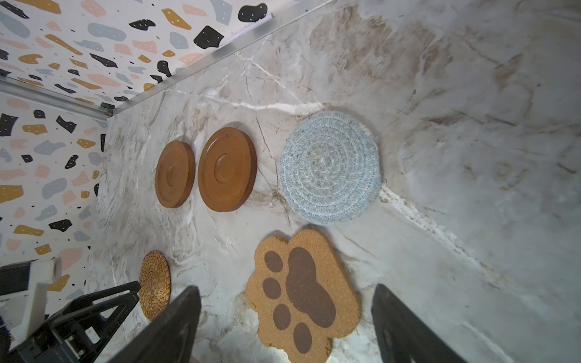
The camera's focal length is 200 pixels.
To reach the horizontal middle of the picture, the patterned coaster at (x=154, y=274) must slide right.
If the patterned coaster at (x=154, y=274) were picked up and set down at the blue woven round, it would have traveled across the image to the right.
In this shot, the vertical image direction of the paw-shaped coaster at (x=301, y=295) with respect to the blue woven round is down.
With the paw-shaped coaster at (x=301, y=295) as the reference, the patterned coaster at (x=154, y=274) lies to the left in the picture.
